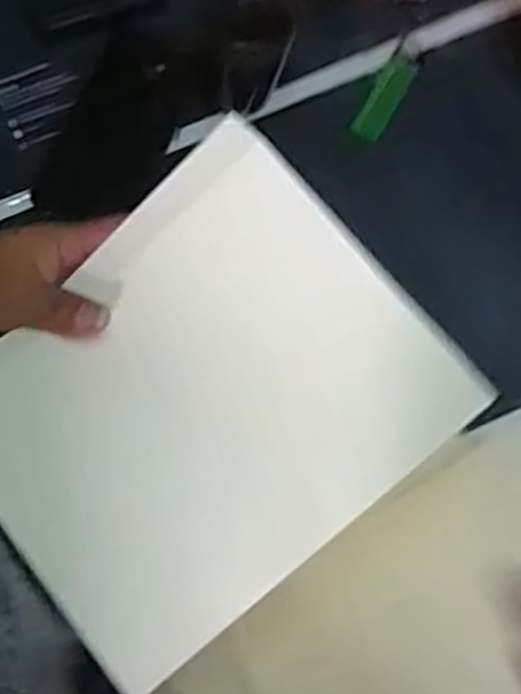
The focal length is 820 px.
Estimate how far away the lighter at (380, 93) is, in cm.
59.9
